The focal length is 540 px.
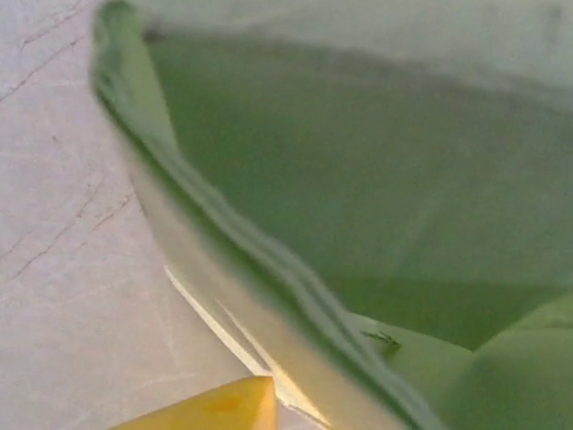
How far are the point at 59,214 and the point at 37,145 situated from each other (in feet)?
0.056

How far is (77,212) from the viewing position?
12.8cm

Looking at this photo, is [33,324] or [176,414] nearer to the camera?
[176,414]

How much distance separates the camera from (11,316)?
0.121 m

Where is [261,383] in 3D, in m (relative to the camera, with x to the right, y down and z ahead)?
(-0.004, 0.027, 0.088)

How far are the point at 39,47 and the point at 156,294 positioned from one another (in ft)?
0.217

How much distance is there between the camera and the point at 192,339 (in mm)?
129

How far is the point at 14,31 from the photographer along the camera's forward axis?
5.27 inches

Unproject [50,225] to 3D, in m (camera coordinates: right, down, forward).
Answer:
(-0.053, 0.002, 0.127)

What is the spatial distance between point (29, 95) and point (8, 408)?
0.229 feet

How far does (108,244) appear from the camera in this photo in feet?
0.422

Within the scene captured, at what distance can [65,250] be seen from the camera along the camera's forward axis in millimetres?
126

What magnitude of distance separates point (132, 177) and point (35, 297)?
0.034 metres

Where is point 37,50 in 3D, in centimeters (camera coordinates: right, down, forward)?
(-6.0, -4.0, 13.4)

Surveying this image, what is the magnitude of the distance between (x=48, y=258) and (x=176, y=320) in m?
0.031

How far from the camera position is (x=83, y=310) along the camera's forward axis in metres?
0.124

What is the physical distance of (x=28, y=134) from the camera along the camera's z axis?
5.10 inches

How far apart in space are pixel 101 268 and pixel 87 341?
1.6cm

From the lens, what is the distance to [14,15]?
13.4 cm
